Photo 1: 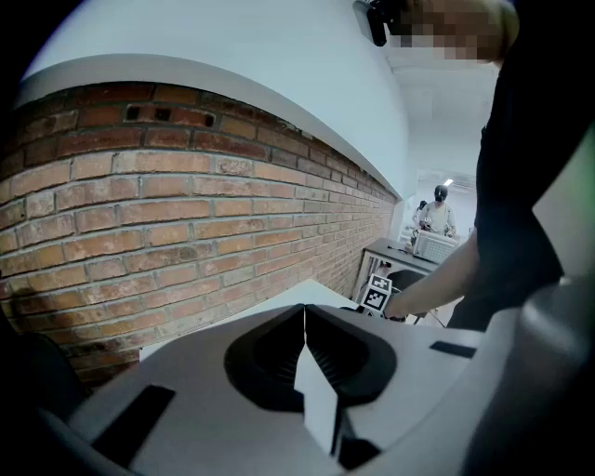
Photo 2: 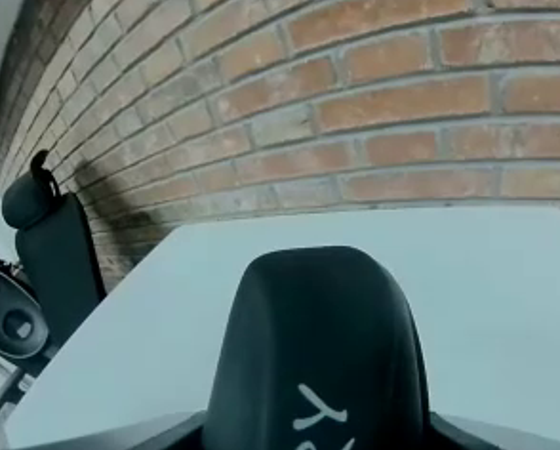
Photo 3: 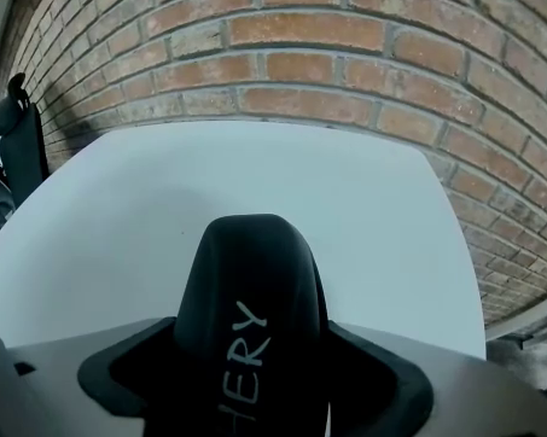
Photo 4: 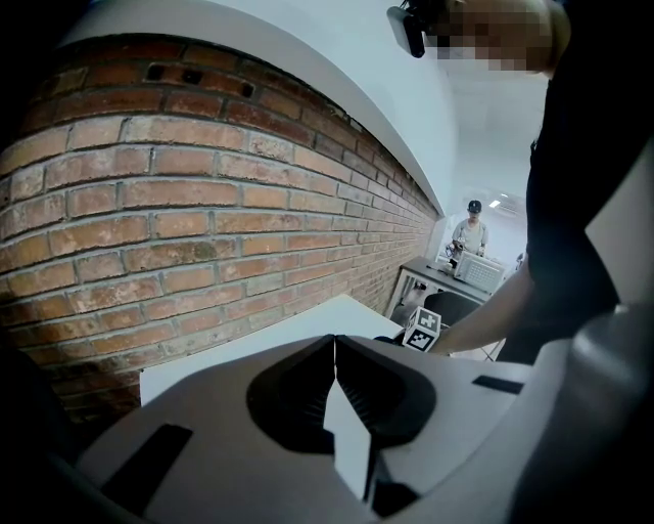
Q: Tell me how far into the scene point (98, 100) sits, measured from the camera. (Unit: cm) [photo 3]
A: 34.6 cm
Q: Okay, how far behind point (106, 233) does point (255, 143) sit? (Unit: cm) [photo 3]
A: 11.5 cm
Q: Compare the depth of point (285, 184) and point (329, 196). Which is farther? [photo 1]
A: point (329, 196)
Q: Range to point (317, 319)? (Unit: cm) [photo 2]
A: 9.1 cm
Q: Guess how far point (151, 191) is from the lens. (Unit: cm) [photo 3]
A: 20.7 cm
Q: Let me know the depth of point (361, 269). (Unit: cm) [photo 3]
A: 14.2 cm
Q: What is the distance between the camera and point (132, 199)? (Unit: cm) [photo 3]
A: 19.7 cm
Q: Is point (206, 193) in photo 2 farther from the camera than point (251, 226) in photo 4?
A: yes
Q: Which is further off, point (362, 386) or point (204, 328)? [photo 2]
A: point (204, 328)
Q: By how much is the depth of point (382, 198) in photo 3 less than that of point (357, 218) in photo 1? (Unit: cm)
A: 88.8 cm
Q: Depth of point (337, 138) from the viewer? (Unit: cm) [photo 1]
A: 45.6 cm
